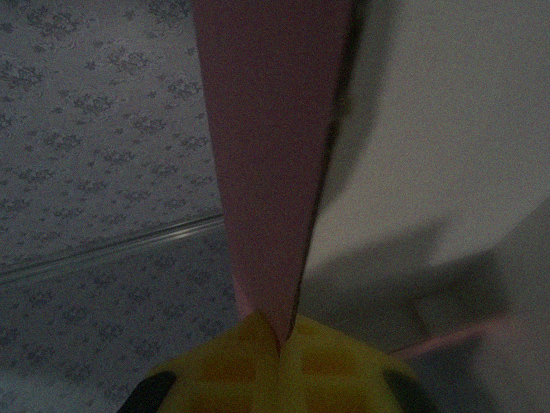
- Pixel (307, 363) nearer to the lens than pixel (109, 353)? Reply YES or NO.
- YES
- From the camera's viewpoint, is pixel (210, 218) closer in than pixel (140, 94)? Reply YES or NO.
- NO
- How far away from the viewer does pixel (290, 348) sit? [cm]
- 7.2 cm
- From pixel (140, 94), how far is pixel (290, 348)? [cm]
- 50.4 cm
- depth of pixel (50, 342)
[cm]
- 66.2 cm
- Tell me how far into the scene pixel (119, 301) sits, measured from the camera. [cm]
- 71.4 cm
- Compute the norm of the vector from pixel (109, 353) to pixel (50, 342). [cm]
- 12.2 cm
